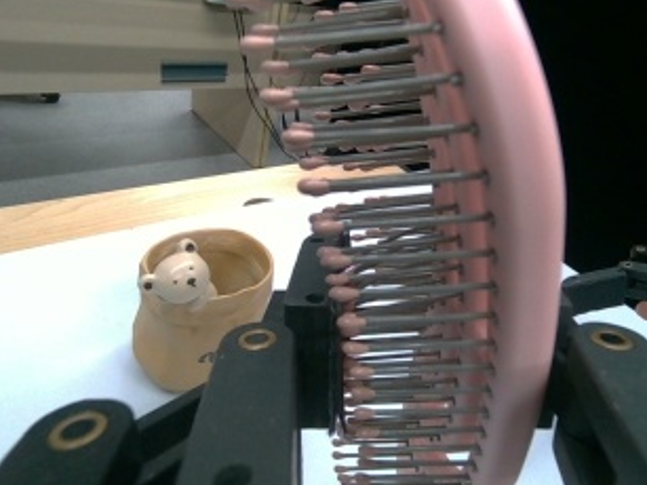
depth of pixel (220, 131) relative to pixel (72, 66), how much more approx. 694 mm
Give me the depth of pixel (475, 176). approx. 62 mm
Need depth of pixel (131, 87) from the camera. approx. 1404 mm
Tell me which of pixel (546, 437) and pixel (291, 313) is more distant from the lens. pixel (546, 437)
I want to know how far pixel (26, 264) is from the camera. approx. 361 mm
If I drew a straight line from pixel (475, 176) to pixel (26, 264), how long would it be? approx. 387 mm
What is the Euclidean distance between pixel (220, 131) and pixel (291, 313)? approx. 2001 mm
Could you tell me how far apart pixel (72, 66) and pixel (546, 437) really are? approx. 1419 mm
